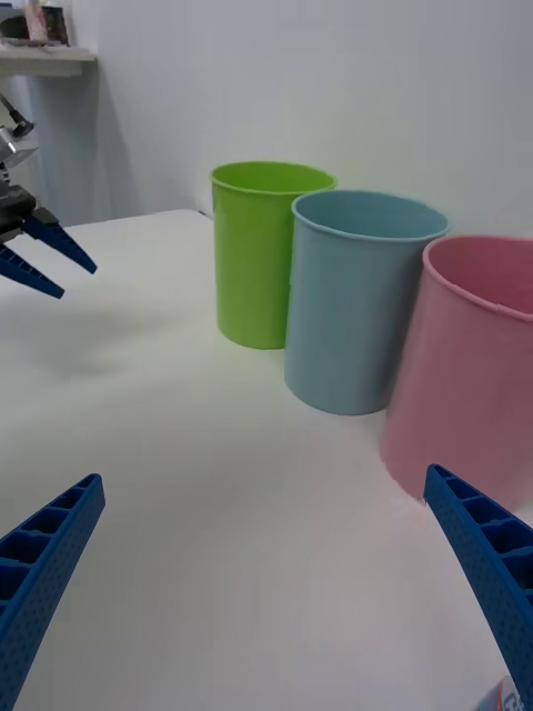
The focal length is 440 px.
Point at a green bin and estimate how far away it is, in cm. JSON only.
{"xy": [254, 223], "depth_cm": 51.7}
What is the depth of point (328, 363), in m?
0.483
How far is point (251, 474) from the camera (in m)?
0.442
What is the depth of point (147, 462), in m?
0.448
